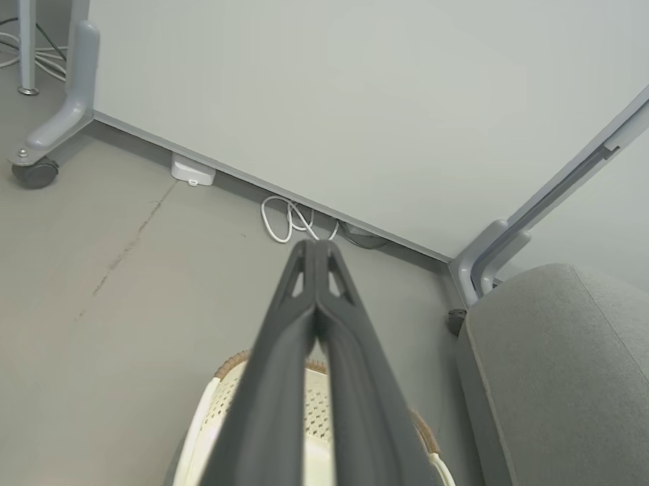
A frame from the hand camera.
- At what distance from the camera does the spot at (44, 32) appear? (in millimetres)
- approx. 917 mm
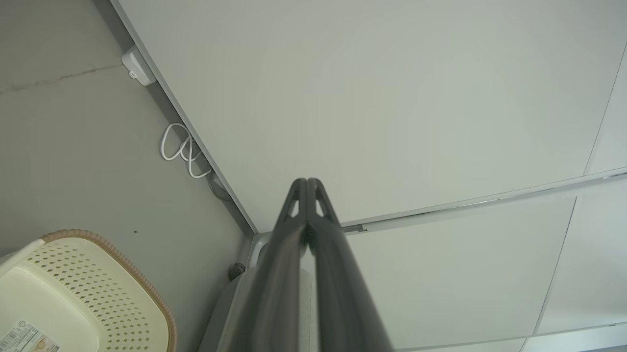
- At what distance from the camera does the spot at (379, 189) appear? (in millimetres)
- approx. 827 mm
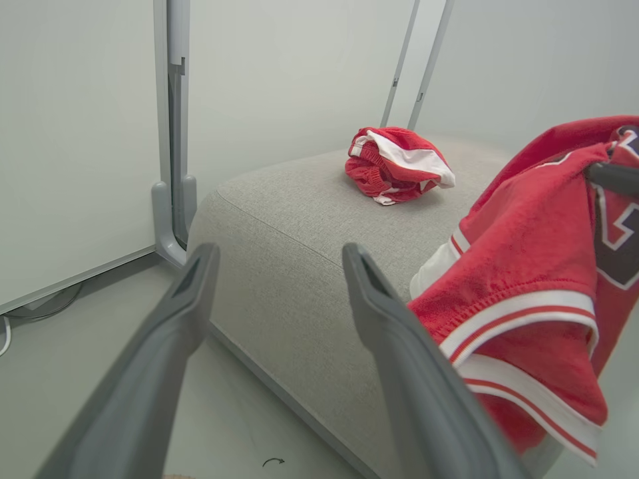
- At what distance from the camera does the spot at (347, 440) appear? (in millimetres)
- approx. 419 mm
